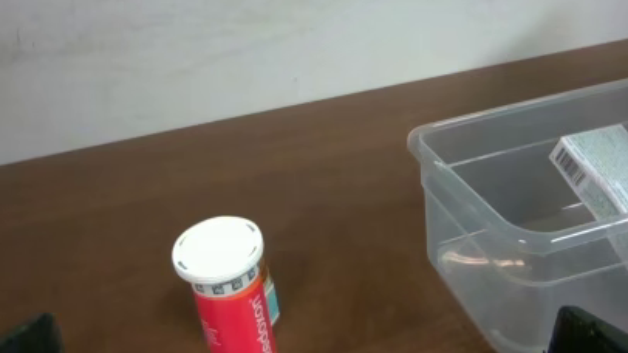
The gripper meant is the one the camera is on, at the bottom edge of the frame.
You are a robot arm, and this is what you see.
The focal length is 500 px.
Determine if the end effector, advanced 3.4 centimetres along its pointing direction, would still be short of the white cap near (218, 248). (yes/no) -> Yes
Does the end effector need a leftward or rightward shift to align with the white cap near (218, 248)? -> Left, as far as I can tell.
